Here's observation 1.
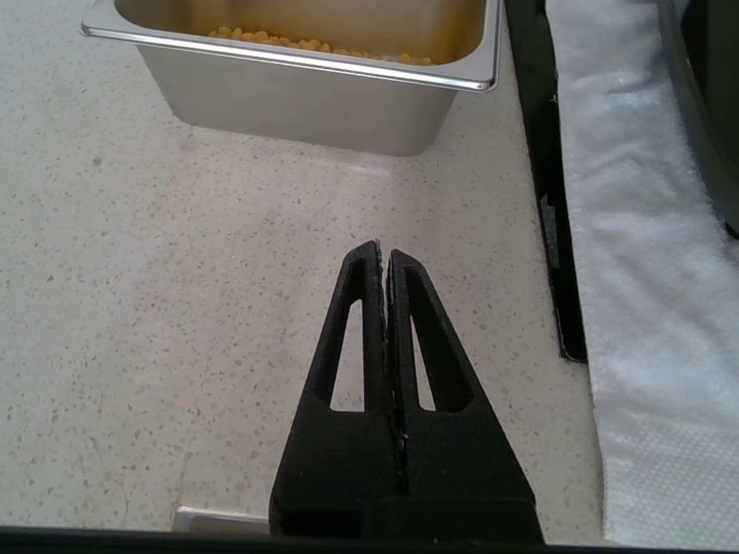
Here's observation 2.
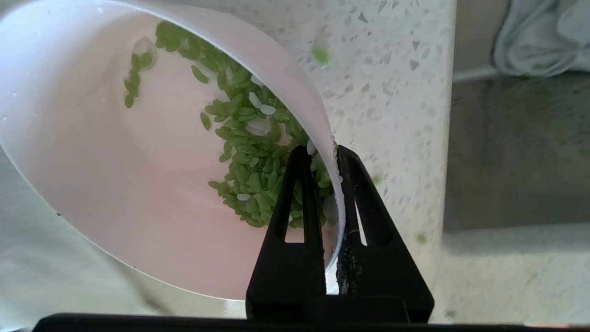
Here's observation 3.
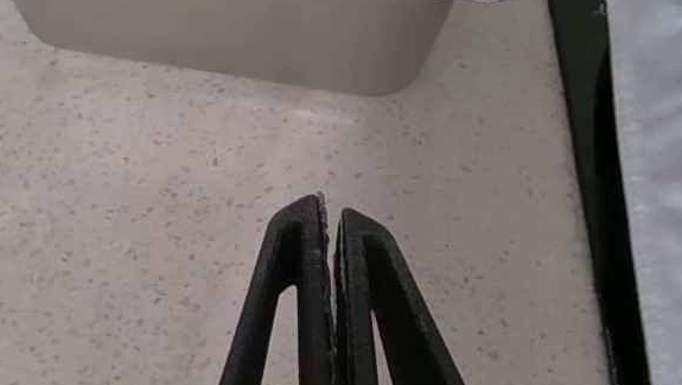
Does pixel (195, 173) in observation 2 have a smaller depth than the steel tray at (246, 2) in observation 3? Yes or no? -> Yes.
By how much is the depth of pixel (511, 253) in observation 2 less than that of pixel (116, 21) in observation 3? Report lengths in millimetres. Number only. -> 126
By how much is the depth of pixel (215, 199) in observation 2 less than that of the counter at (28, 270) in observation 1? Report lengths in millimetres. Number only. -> 92
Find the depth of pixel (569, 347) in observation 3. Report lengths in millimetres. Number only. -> 290
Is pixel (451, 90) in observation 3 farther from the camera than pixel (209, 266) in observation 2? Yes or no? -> Yes.
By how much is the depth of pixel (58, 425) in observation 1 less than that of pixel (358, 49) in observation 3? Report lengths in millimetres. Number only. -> 68
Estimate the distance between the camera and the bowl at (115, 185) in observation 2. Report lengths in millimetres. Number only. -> 168
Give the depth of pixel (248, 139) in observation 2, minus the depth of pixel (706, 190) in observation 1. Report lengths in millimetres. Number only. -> -166
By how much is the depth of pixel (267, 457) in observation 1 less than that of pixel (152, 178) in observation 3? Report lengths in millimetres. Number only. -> 67
